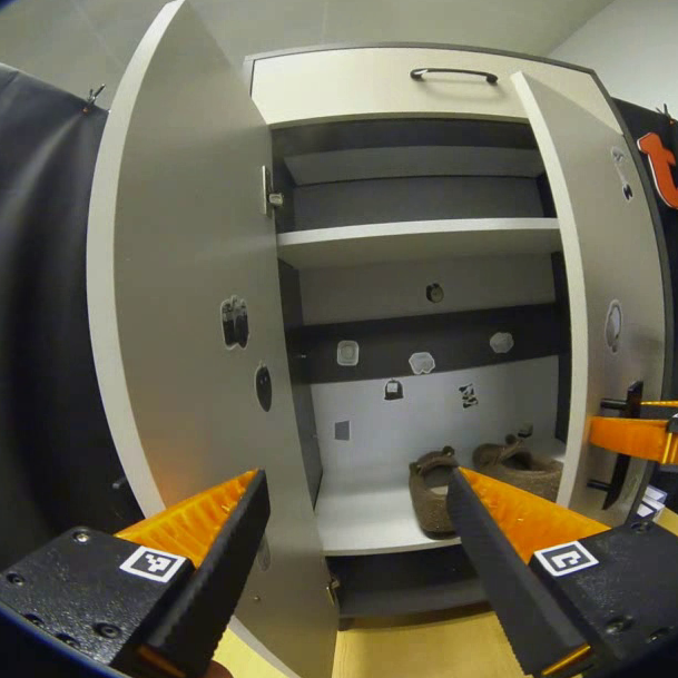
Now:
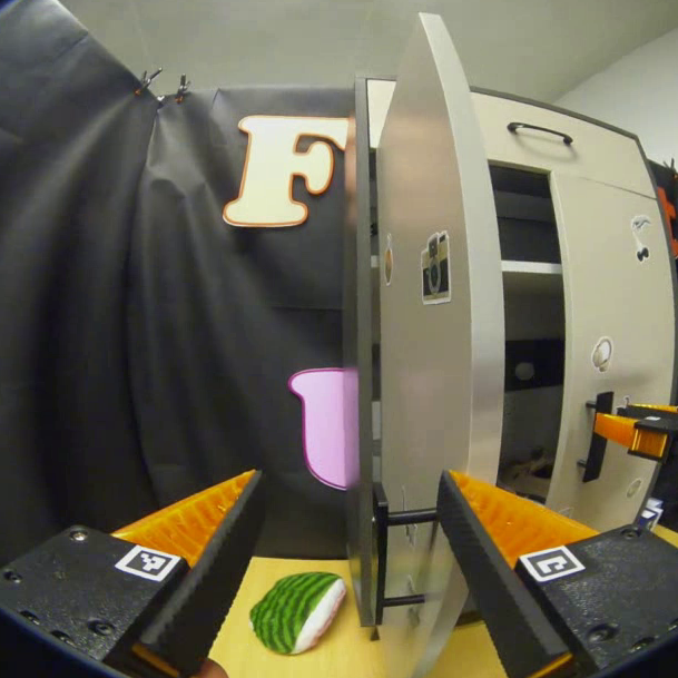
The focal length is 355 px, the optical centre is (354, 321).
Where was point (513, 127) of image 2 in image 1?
[418, 73]
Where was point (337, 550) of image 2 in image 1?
hidden
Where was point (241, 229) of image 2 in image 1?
hidden
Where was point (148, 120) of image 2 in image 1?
[97, 132]
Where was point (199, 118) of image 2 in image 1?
hidden
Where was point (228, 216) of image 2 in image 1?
hidden
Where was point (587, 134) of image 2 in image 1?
[522, 71]
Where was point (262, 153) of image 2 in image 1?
hidden
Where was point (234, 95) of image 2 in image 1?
hidden
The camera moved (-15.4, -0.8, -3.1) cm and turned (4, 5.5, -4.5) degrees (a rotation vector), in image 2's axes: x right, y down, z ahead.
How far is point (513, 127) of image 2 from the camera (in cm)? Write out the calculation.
Match in image 1: (418, 73)
Lens distortion: too large to triangulate
Estimated depth: about 40.9 cm
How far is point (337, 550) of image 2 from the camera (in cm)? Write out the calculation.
Match in image 1: hidden, so can't triangulate
Estimated depth: about 67.5 cm
